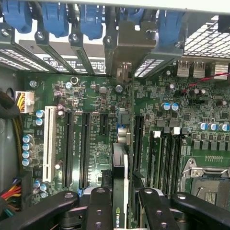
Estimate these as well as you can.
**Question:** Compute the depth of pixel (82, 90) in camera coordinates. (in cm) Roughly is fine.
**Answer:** 22

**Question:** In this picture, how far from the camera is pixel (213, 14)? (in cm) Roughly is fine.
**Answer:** 7

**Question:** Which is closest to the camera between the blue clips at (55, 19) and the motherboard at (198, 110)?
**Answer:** blue clips

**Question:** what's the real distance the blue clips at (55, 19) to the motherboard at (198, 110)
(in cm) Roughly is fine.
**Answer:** 19

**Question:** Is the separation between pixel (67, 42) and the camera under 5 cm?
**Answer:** No

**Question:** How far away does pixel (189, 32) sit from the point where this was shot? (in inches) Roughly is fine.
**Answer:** 5

